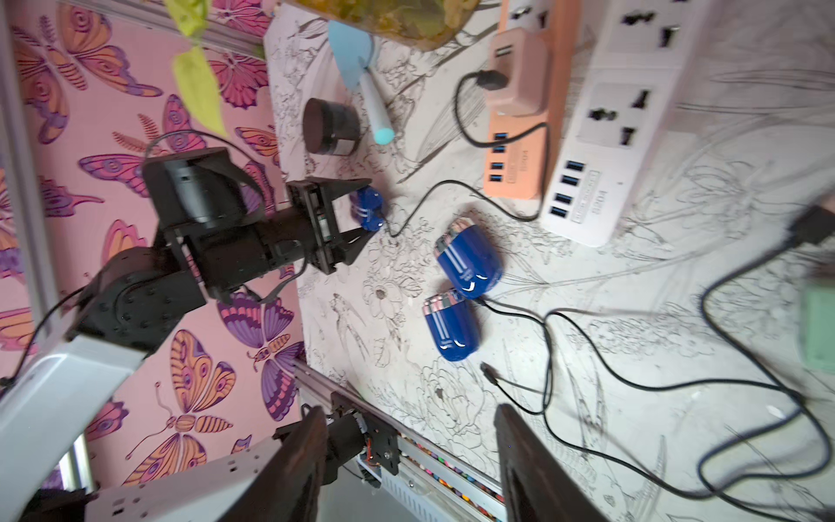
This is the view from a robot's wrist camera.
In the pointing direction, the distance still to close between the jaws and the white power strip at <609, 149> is 13.6 cm.
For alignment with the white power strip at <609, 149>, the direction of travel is right.
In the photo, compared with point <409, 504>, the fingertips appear higher.
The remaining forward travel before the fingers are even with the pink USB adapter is 14.8 cm.
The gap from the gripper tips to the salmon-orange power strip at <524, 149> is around 20.6 cm.
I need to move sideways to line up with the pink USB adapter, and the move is 6.6 cm right.
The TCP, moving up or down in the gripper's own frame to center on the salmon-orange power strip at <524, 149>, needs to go 5.4 cm up.
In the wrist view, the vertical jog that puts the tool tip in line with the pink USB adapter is 10.2 cm up.
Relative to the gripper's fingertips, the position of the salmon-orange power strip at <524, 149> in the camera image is higher.
